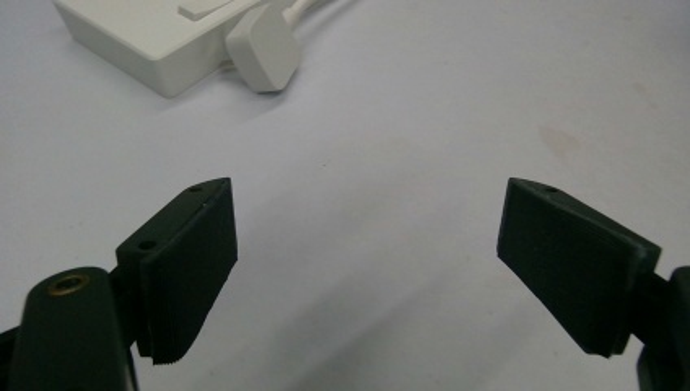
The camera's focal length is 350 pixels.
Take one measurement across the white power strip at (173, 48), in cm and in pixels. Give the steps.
Actual size ≈ 11.7 cm
Edge pixels: (91, 48), (298, 48)
Size in pixels = 298 − 91 = 207 px
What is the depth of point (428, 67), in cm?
21.4
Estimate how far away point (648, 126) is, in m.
0.20
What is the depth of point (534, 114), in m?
0.20
